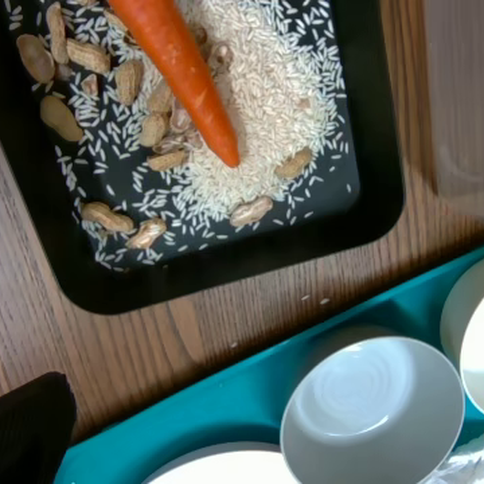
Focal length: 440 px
Q: am I lined up on the carrot at pixel (x=153, y=27) to within 4.2cm
Answer yes or no.
A: no
Q: How far is the black tray at pixel (x=109, y=293) from the end of the gripper fingers (centimetres)?
A: 17
Q: the depth at the carrot at pixel (x=153, y=27) (centimetres)?
A: 20
